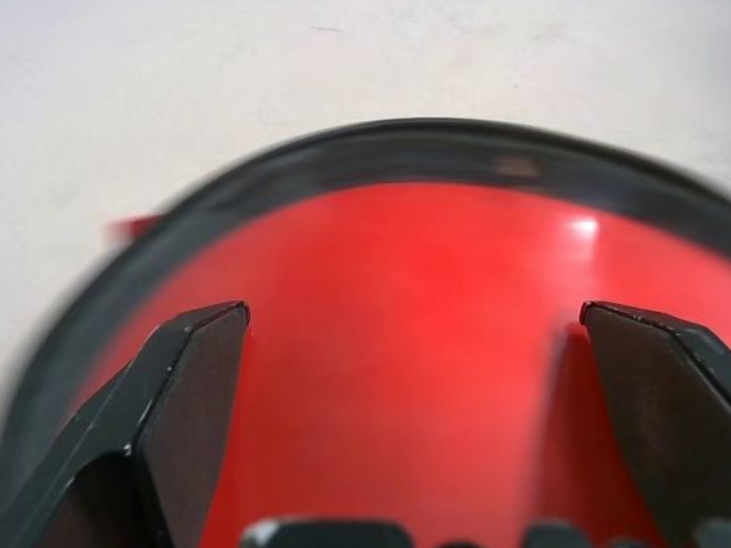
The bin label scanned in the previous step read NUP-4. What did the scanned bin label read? The bin label read NUP-4.
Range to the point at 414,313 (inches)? 4.3 inches
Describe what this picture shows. A gripper's dark fingers are held over a shiny red round object with a black rim, which is on a whitish surface.
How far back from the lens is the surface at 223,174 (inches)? 6.0 inches
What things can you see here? A round item with a dark rim, two dark gripper fingers and a pale surface.
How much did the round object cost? The photo can't tell me that.
